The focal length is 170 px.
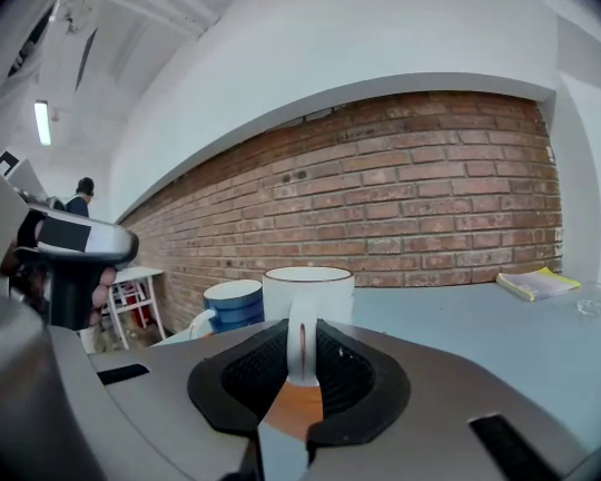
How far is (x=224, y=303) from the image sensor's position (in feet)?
0.528

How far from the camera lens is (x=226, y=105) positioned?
0.591 m

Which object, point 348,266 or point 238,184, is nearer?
point 348,266

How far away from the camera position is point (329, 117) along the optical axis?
0.546 metres

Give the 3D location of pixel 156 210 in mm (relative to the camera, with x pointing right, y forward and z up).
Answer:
(-1270, 1210, 257)

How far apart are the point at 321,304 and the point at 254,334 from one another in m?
0.047

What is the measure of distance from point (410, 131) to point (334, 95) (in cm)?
27.6

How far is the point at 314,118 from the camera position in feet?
1.875

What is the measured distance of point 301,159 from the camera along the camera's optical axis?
0.613m

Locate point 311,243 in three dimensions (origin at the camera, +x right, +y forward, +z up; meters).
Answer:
(0.040, 0.625, -0.010)

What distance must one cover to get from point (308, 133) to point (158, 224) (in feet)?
4.673

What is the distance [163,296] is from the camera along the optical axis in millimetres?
1304

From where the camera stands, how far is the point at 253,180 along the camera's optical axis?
0.717 m

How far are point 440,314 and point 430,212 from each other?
12.10 inches

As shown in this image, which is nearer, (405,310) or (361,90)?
(405,310)

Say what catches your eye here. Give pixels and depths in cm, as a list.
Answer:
- round ceramic mug (305, 290): 11.1 cm

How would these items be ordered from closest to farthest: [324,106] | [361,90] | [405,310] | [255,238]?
[405,310]
[361,90]
[324,106]
[255,238]

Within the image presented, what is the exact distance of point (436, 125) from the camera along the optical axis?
0.395 meters
